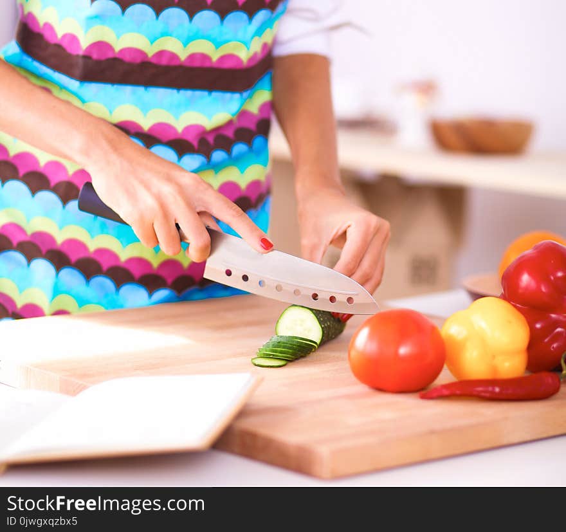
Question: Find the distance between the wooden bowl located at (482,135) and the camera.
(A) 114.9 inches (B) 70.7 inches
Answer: A

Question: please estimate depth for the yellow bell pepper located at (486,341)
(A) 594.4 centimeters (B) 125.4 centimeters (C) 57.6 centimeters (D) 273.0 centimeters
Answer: B

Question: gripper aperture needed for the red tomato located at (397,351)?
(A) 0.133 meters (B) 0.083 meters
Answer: B

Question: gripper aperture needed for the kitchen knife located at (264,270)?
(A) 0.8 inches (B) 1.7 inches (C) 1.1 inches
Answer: B

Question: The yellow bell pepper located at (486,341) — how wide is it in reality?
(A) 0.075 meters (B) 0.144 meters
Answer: A

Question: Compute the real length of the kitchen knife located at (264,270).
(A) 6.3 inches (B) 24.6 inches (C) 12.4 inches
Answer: C

